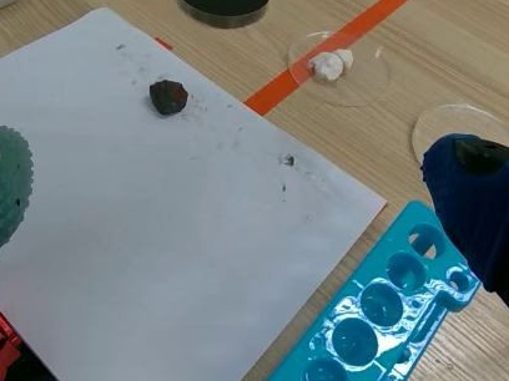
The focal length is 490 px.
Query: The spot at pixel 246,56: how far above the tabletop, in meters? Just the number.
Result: 0.000
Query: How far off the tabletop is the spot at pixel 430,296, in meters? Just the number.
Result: 0.018
